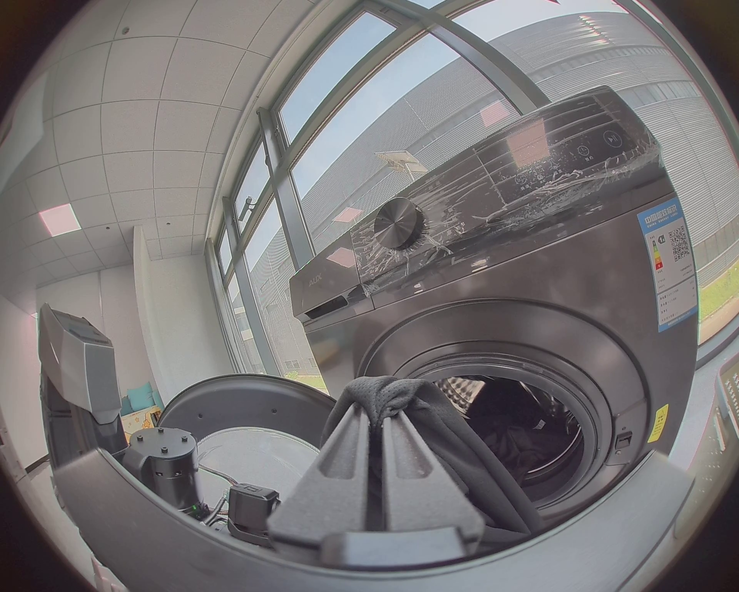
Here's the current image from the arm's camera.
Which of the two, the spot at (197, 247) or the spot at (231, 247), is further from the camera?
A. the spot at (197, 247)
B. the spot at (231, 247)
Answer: A
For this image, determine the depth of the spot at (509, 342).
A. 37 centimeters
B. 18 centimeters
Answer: B
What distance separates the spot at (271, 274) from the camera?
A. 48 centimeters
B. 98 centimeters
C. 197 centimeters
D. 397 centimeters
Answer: C
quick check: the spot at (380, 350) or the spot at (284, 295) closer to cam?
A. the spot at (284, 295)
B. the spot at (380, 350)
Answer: B
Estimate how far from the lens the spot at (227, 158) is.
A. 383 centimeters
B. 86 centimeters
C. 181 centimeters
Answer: C
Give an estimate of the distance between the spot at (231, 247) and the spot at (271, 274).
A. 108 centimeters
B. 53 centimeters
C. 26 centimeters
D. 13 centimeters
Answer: A
